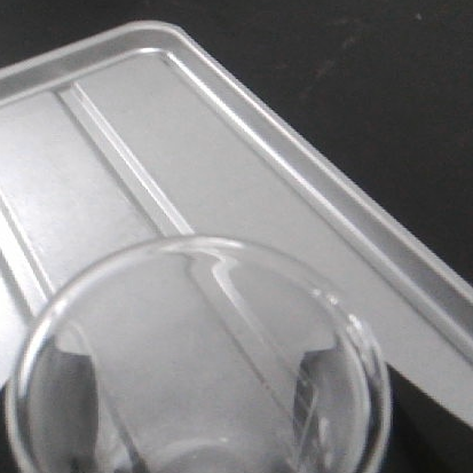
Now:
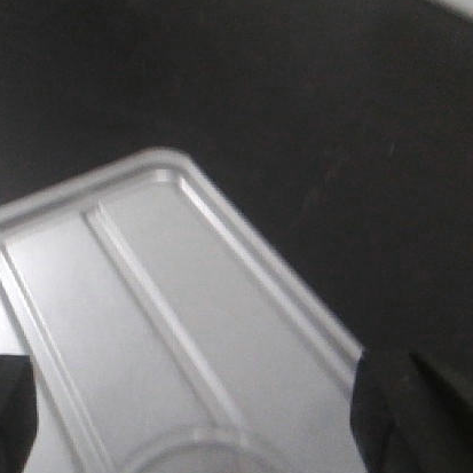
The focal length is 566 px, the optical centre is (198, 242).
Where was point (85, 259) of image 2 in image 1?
[57, 136]
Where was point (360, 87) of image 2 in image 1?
out of view
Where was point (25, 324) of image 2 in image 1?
out of view
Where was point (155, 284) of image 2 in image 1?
[138, 159]
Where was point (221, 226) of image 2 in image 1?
[217, 94]
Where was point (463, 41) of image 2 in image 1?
out of view
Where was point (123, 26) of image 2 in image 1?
out of view
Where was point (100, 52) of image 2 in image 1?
out of view
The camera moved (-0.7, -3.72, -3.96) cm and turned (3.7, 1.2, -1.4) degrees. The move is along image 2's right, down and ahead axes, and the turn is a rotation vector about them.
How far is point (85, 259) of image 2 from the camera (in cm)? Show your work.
Same point in image 1: (57, 136)
Lens distortion: small
Without the rotation = (57, 136) rotated by (-3.7, -1.2, 1.4) degrees = (48, 169)
Disparity in y = 169 - 259 = -90 px
Pixels from centre = 169 - 242 = -73 px
Depth = (focal length * move down - pixels from centre * move ahead) / disparity = (566 * (-3.72) - (-73) * (-3.96)) / (-90) = (-2105.52 - 289.08) / (-90) = -2394.6 / (-90) = 26.6 cm
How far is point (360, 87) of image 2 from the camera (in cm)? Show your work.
Same point in image 1: out of view, so can't triangulate
Depth by eye ~ 36.7 cm
